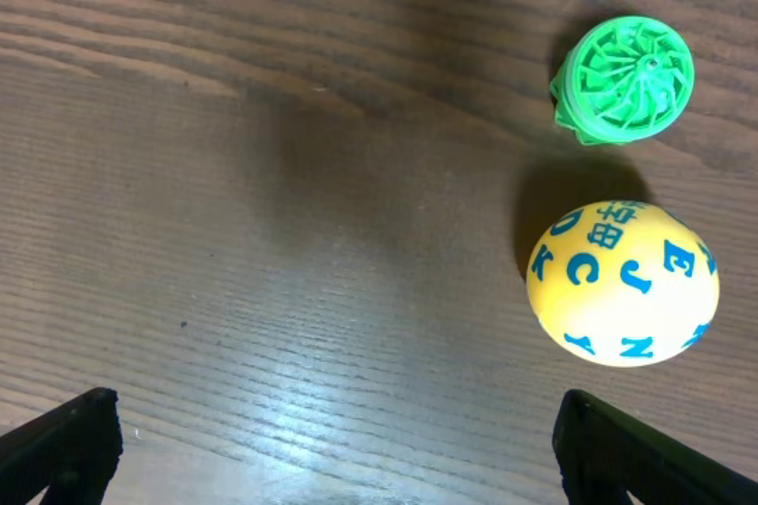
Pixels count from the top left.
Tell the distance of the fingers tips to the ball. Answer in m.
0.123 m away.
